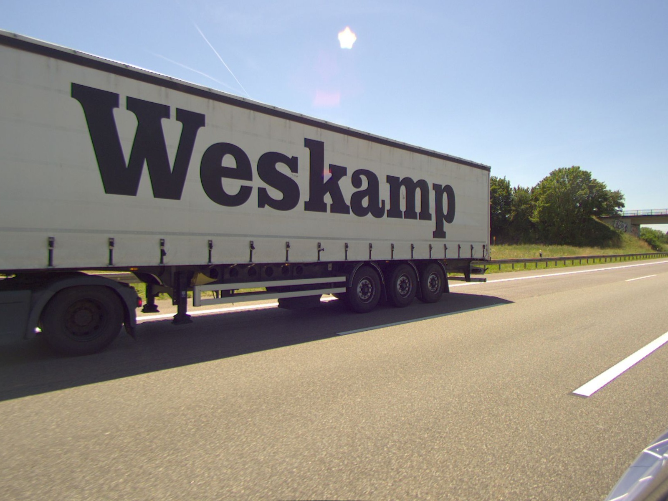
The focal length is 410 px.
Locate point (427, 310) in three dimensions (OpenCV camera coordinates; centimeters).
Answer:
(217, 134, 968)

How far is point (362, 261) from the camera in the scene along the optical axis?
31.7 ft

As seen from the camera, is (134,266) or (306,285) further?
(306,285)

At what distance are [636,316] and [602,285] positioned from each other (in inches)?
320

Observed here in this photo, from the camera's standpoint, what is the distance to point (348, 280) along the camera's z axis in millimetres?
9344

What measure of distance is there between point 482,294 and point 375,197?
18.0ft

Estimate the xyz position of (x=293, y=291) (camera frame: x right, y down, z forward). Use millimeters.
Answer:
(-800, 775, 8183)

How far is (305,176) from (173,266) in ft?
10.3

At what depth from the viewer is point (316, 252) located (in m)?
8.45

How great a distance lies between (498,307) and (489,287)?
16.6ft

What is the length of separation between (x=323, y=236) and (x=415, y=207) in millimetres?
3270

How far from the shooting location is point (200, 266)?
23.4ft

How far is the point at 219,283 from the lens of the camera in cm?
749

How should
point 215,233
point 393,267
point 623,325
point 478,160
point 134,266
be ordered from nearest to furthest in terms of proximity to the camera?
point 134,266 → point 215,233 → point 623,325 → point 393,267 → point 478,160

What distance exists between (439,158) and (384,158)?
2.26 metres

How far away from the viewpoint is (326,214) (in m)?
8.65

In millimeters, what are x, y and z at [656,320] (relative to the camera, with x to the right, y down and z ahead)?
(6482, 1354, 8489)

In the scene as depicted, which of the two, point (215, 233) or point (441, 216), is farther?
point (441, 216)

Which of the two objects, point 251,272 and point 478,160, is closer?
point 251,272

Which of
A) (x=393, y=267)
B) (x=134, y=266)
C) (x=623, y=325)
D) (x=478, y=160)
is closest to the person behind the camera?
(x=134, y=266)

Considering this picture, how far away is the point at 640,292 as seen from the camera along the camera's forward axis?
44.9ft

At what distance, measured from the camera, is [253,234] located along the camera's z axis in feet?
24.2

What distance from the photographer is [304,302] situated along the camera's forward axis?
870 cm
